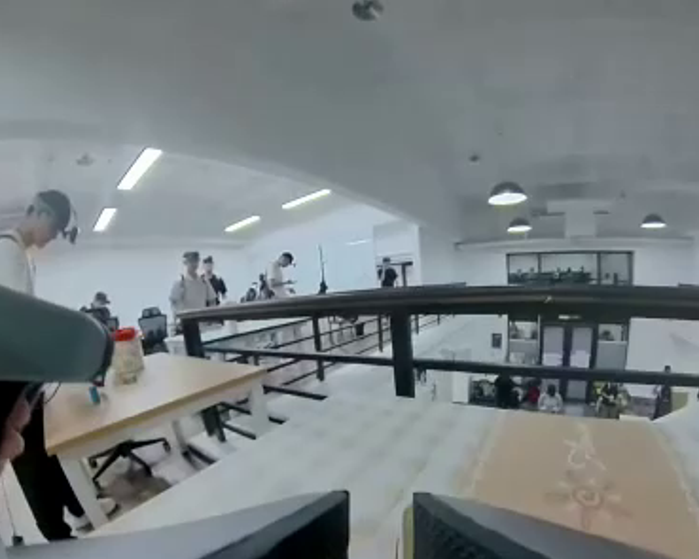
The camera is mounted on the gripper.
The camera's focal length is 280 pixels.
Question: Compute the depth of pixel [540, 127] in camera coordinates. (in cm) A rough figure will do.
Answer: 376 centimetres

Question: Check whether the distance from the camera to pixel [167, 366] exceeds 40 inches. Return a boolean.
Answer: true

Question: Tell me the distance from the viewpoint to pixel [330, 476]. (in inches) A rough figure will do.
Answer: 14 inches

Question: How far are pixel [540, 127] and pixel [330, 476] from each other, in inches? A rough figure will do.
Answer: 204 inches

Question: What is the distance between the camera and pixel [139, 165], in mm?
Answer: 3197 millimetres

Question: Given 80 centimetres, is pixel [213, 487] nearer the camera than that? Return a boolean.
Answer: true

